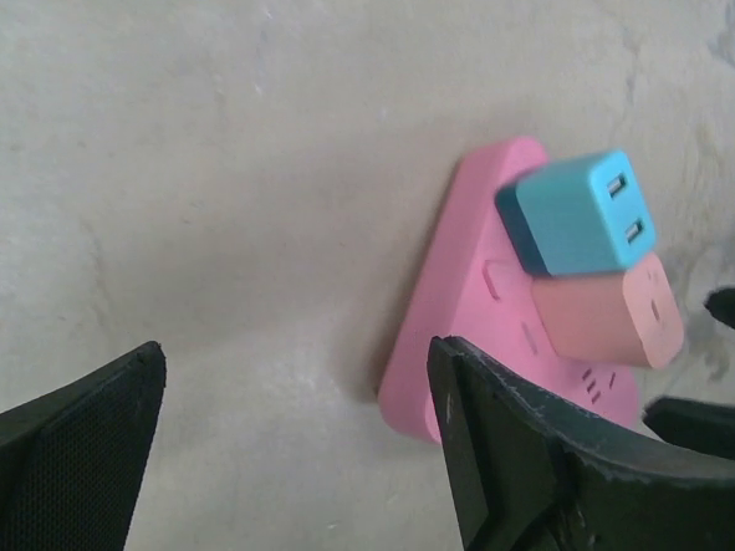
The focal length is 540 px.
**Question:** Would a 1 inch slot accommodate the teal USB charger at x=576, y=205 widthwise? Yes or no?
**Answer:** No

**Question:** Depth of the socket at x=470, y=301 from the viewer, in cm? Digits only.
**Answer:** 20.9

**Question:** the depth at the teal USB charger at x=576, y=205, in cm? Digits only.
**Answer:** 18.7

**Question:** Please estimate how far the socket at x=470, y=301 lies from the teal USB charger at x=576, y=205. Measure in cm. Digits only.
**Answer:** 5.2

